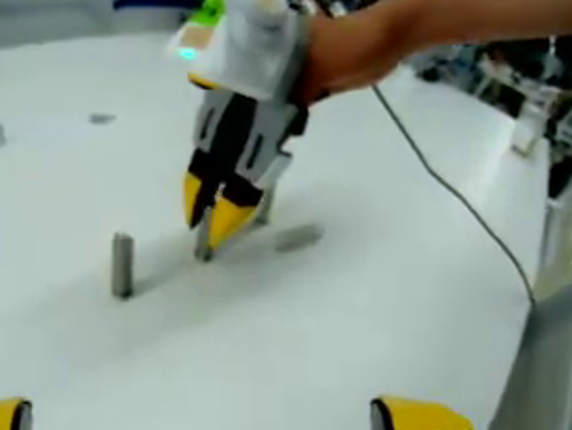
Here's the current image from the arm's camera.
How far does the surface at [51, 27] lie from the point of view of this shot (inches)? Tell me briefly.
From where the picture was taken, the surface at [51, 27] is about 34.2 in away.

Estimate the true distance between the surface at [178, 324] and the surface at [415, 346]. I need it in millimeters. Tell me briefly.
The distance from the surface at [178, 324] to the surface at [415, 346] is 200 mm.

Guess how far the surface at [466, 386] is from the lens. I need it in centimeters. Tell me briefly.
Relative to the camera, the surface at [466, 386] sits at a depth of 29.4 cm.

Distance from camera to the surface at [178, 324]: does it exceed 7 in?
yes

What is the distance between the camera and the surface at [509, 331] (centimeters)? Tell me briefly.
The camera sees the surface at [509, 331] at a depth of 36.6 cm.

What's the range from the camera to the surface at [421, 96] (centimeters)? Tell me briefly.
The distance between the lens and the surface at [421, 96] is 121.2 cm.

